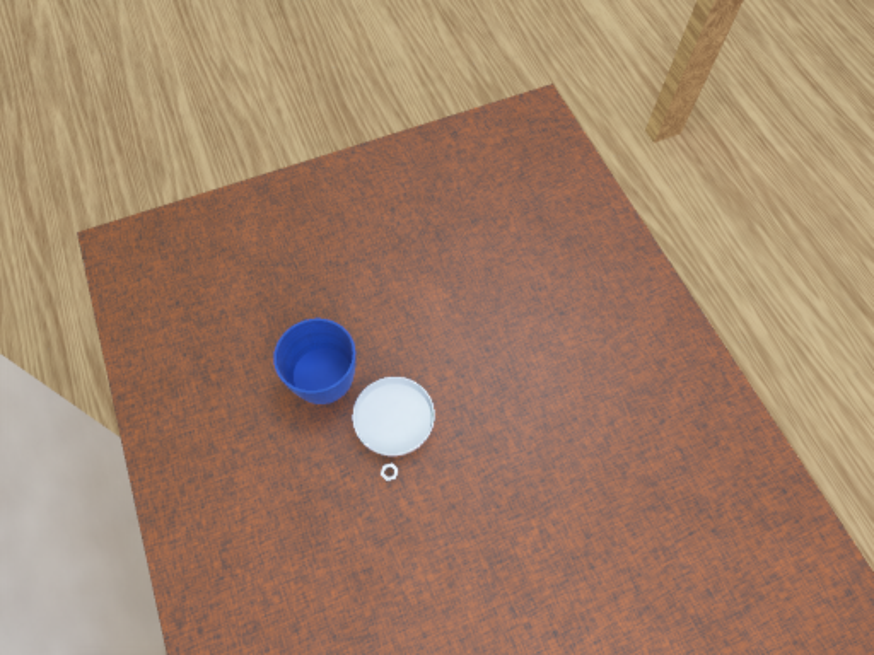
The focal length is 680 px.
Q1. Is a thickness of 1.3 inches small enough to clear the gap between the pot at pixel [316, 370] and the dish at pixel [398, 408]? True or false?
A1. false

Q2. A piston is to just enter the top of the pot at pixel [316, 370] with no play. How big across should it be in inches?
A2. 3.7

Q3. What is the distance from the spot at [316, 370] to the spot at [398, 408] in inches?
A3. 4.8

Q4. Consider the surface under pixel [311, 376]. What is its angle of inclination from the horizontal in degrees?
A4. 0

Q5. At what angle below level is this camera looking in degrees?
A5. 64

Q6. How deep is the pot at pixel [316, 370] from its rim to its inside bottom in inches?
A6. 2.5

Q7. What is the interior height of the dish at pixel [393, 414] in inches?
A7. 0.5

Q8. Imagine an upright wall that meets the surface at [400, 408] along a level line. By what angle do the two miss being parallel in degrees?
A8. 90

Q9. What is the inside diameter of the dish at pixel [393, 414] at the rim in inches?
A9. 3.9

